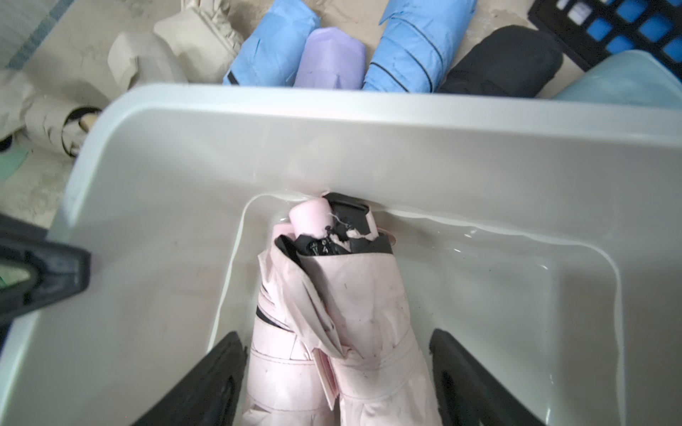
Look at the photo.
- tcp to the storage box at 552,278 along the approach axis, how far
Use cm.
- 8.5 cm
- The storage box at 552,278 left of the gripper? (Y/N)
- N
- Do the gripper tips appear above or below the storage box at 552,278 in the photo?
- below
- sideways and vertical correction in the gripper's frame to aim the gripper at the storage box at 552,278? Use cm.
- right 16.9 cm; down 4.1 cm
